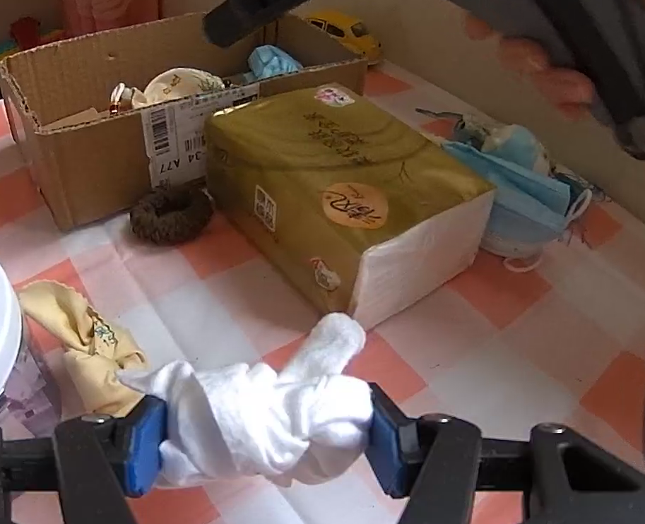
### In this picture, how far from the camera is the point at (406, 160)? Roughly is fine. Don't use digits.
Twenty-six centimetres.

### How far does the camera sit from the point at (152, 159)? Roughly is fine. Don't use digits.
Twenty-nine centimetres.

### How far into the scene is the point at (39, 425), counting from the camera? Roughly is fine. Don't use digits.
Nineteen centimetres.

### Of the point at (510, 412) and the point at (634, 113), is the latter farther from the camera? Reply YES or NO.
NO.

